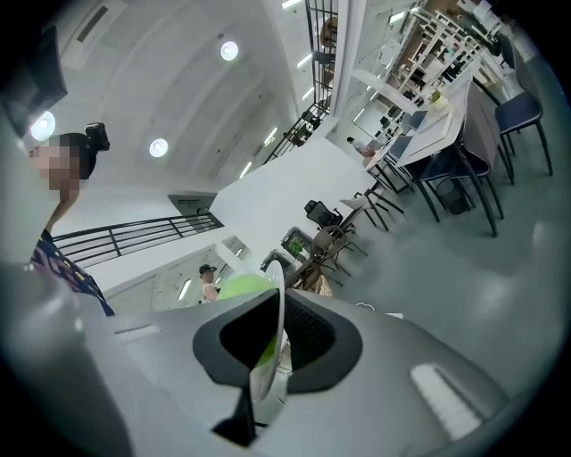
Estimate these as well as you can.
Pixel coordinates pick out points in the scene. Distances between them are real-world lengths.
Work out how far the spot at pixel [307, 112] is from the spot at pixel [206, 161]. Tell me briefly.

Somewhere around 5.28 meters.

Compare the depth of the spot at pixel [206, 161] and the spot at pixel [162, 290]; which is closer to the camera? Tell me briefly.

The spot at pixel [162, 290], I think.

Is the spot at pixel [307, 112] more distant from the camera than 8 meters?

no

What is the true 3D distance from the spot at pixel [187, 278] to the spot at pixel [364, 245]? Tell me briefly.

Around 5.02 meters, point to point.

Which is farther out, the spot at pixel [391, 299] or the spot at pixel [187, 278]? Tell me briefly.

It's the spot at pixel [187, 278].

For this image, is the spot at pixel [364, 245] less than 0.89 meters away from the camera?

no

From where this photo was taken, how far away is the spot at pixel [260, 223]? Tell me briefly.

The spot at pixel [260, 223] sits about 4.12 meters away.

